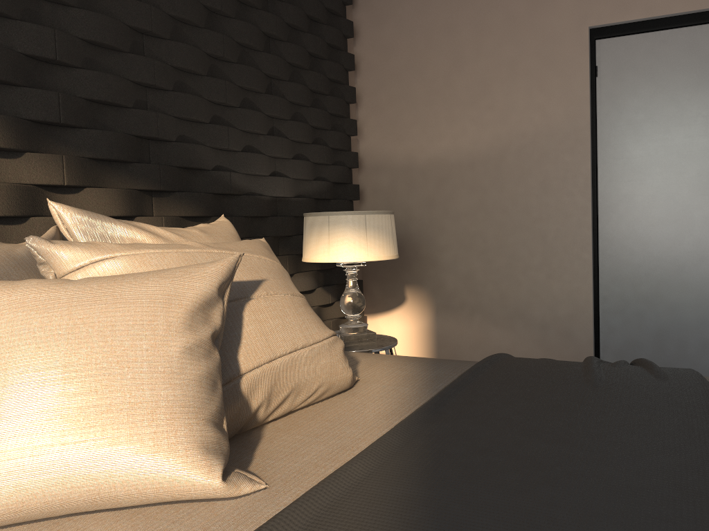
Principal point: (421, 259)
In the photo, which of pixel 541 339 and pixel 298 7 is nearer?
pixel 298 7

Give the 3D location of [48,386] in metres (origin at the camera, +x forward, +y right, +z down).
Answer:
(0.88, -0.54, 0.18)

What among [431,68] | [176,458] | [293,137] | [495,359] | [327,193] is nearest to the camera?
[176,458]

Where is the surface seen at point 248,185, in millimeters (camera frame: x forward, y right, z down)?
(2871, -813, -348)

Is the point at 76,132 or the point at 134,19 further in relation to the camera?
the point at 134,19

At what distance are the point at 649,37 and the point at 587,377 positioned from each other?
2.42 m

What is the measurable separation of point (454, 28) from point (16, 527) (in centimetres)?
339

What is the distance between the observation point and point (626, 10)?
3261 millimetres

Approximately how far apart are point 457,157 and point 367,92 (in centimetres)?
75

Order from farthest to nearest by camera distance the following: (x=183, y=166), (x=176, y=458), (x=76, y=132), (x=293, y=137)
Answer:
(x=293, y=137), (x=183, y=166), (x=76, y=132), (x=176, y=458)

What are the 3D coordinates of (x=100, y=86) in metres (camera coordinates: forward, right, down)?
(2.09, -1.10, -0.59)

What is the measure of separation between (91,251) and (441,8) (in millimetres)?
2972

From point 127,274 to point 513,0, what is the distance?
3.05 metres

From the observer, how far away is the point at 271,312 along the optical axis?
1337 millimetres

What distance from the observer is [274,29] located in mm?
3007

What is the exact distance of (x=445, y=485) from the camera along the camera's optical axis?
94 cm

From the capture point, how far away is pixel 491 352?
145 inches

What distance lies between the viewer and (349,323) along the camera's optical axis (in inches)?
115

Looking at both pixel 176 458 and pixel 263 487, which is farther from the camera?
pixel 263 487

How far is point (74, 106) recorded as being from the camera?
2007 millimetres

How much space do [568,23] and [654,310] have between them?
5.45 feet

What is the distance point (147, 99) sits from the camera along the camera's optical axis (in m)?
2.34

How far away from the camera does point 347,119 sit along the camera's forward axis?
12.1 ft
